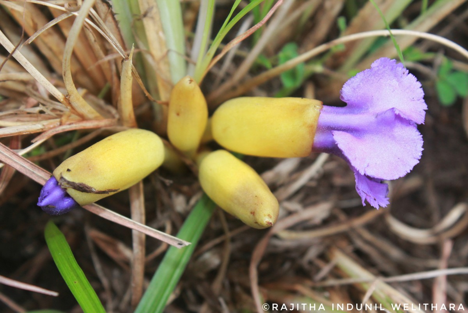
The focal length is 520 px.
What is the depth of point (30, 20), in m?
0.17
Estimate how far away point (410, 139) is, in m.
0.15
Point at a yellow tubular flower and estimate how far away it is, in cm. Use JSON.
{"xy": [110, 165], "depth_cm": 14.8}
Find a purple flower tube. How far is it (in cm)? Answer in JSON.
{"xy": [376, 127], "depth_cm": 15.1}
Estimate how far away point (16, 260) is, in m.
0.22
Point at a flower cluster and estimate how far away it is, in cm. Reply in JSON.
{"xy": [259, 134], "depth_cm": 16.1}
